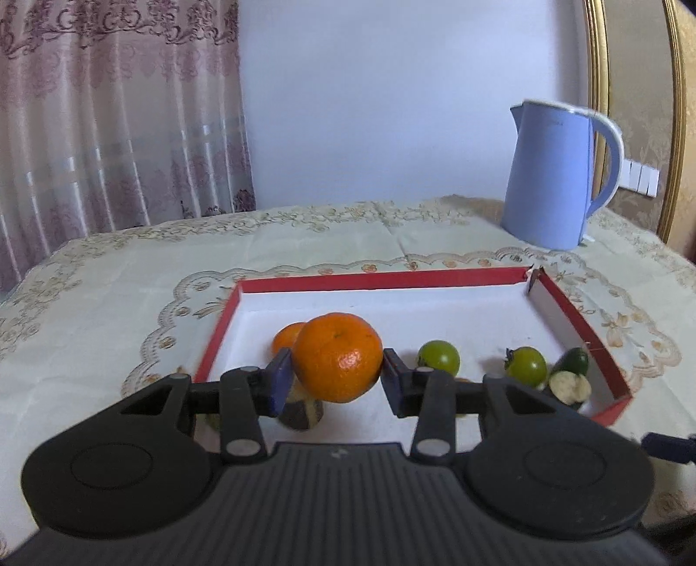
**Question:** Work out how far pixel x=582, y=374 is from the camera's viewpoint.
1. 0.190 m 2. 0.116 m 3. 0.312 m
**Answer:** 1

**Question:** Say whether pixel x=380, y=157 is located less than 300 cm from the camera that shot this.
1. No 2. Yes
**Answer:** 2

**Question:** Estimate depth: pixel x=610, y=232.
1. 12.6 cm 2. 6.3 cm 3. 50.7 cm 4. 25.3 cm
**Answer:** 3

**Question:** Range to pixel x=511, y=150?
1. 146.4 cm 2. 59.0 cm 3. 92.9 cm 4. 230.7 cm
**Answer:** 3

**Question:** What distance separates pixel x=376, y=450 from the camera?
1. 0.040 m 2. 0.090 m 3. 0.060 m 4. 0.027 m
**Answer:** 3

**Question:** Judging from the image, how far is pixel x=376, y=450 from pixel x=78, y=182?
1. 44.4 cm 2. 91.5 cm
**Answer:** 2

